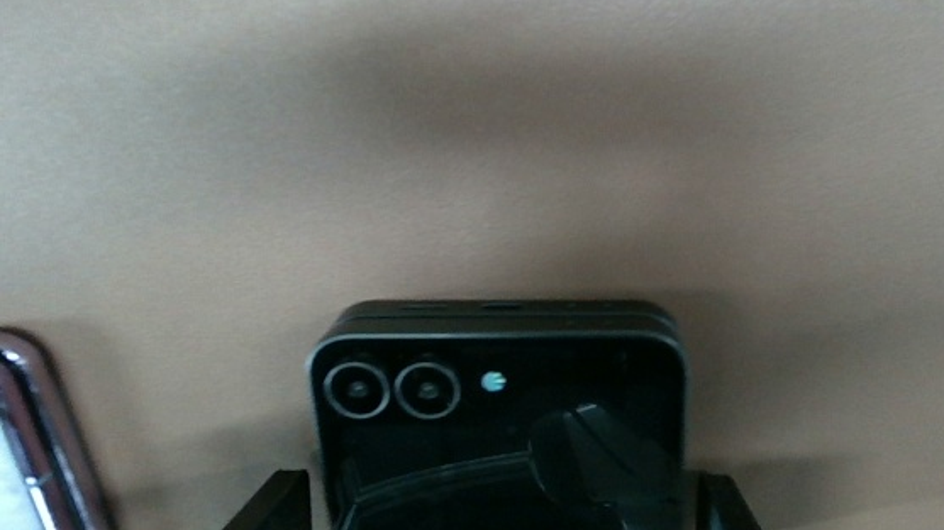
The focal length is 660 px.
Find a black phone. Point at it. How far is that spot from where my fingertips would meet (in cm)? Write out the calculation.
Where the fingertips would meet: at (506, 489), depth ~ 16.4 cm
Black phone: at (502, 436), depth ~ 12.3 cm
Ahead = object depth - fingertip depth = 12.3 - 16.4 = -4.1 cm
Right of the fingertips ~ 0.2 cm
Down from the fingertips ~ -2.6 cm
Total distance = sqrt(ahead**2 + right**2 + down**2) = sqrt((-4.1)**2 + 0.2**2 + (-2.6)**2) = 4.9 cm
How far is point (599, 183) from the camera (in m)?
0.12
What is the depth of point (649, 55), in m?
0.12
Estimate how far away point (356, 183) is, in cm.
12.5
